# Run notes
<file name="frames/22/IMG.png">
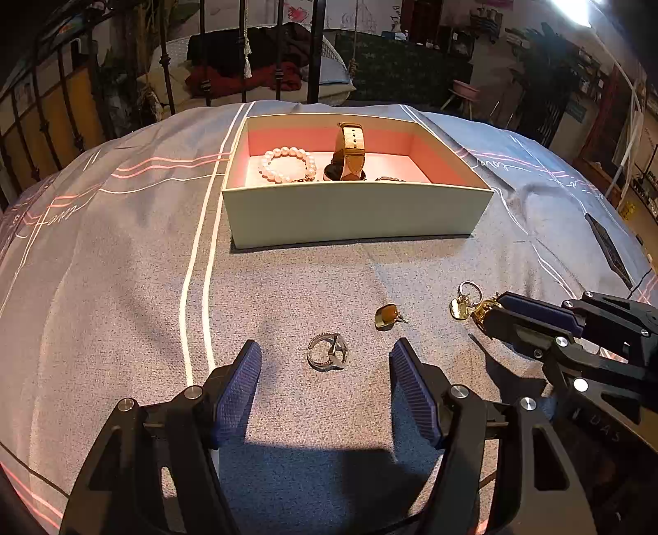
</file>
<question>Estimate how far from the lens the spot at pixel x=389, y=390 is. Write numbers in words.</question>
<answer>One hundred eleven millimetres.</answer>
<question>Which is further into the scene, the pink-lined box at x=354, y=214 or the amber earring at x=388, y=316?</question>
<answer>The pink-lined box.</answer>
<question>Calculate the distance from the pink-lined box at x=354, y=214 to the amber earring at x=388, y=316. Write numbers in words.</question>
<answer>Sixty-nine millimetres.</answer>
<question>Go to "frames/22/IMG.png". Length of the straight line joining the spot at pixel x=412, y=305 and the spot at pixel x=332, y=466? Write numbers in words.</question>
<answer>Ninety-eight millimetres.</answer>
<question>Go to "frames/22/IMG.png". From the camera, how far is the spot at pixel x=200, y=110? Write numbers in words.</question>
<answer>Three hundred twenty-two millimetres.</answer>
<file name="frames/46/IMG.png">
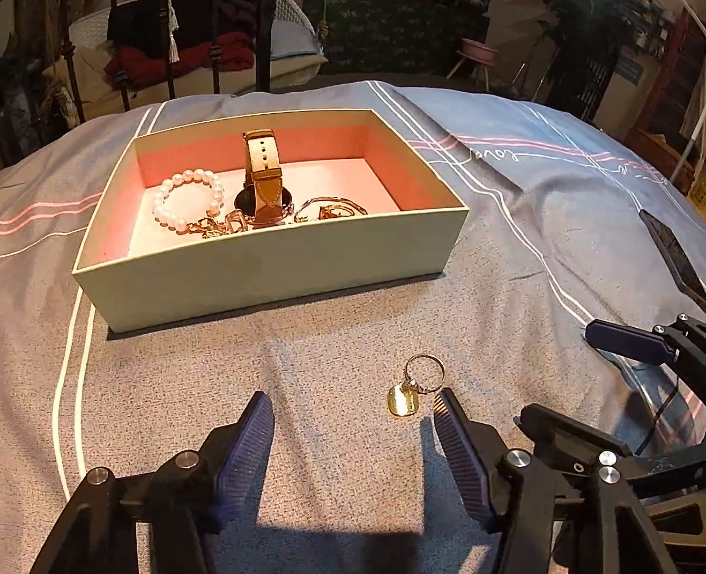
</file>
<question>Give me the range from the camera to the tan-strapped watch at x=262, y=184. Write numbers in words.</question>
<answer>One hundred seventy-five millimetres.</answer>
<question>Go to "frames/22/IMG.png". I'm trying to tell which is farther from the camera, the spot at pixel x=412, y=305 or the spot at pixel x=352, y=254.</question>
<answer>The spot at pixel x=352, y=254.</answer>
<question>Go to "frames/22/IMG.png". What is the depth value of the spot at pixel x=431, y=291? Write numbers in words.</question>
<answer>One hundred fifty-three millimetres.</answer>
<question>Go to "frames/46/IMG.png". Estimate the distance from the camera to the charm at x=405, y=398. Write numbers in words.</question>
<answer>One hundred thirty-seven millimetres.</answer>
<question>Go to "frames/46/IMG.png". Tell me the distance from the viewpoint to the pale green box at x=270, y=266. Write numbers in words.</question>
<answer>One hundred forty-six millimetres.</answer>
